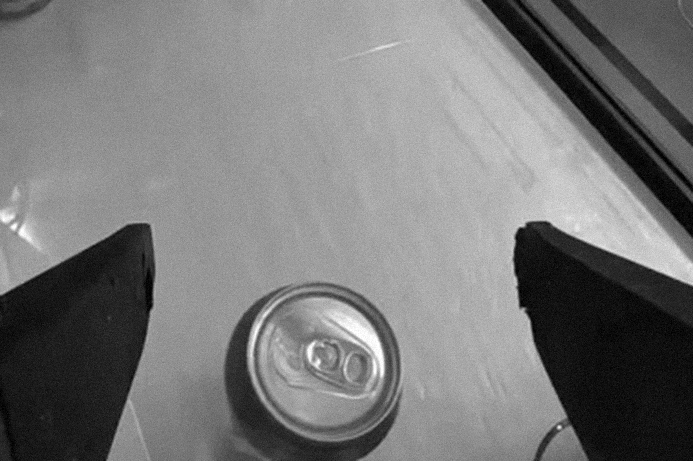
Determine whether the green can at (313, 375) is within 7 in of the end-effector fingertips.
yes
